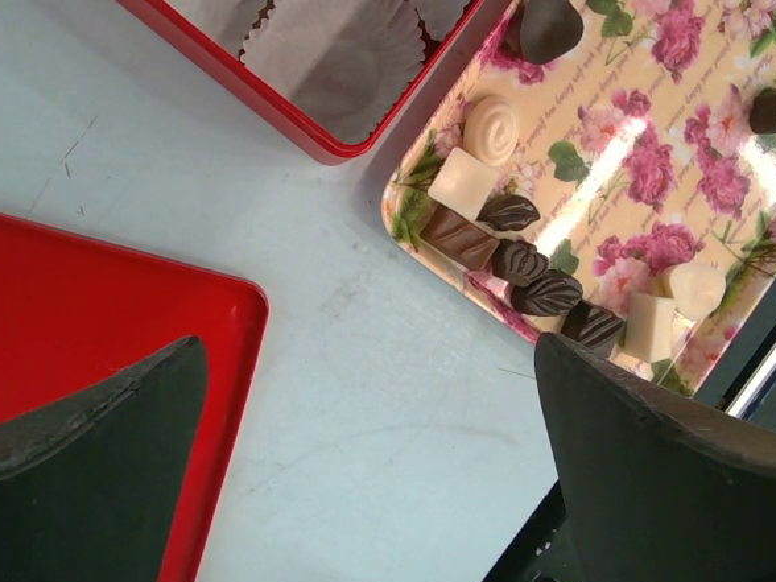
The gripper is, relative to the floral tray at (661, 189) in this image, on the left.
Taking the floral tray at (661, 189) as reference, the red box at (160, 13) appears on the left side in the photo.
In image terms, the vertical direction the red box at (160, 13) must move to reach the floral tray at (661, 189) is down.
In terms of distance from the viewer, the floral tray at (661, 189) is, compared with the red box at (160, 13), farther.
